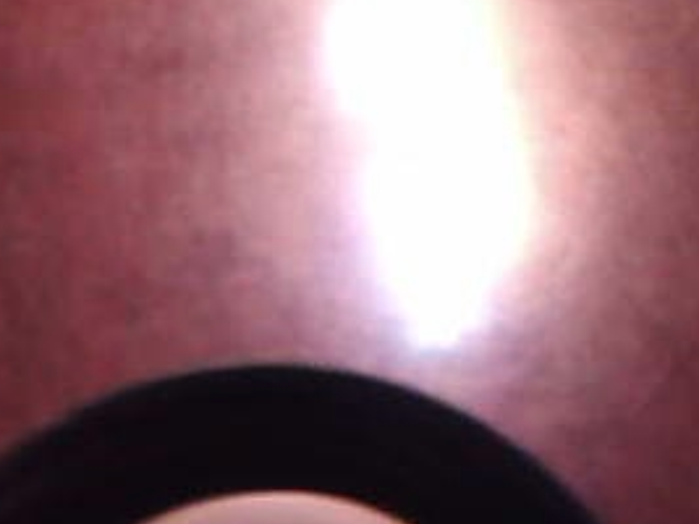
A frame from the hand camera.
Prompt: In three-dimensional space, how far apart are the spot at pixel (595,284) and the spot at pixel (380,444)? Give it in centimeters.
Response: Estimated: 6.5 centimeters.

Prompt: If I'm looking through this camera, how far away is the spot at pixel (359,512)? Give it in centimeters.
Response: The spot at pixel (359,512) sits about 9.8 centimeters away.

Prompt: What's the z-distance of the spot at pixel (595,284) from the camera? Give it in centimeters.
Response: Estimated at 16.0 centimeters.

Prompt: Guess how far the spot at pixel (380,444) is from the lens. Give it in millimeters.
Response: Somewhere near 104 millimeters.

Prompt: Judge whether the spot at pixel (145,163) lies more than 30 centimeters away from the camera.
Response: Nope.

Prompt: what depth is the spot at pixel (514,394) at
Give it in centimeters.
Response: 14.9 centimeters.

